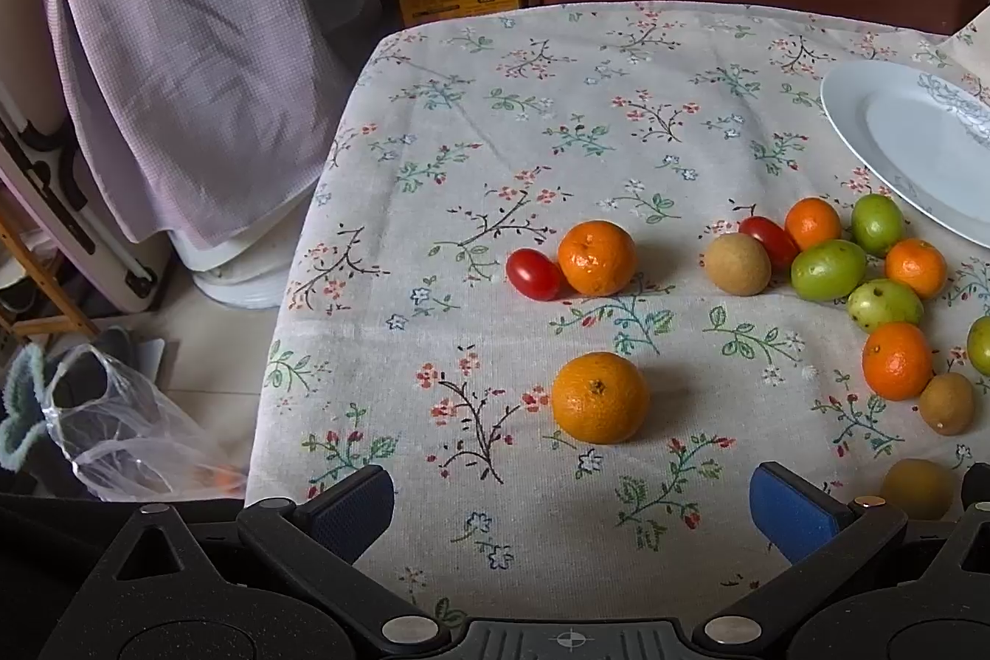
Does the part of the draped checked cloth located at (189, 34) fall inside the left half of the frame? Return JSON.
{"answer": "yes"}
If the plastic bag located at (122, 425) were pushed directly away from the centre of the photo, which way would it move in the image, left or right? Return JSON.
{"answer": "left"}
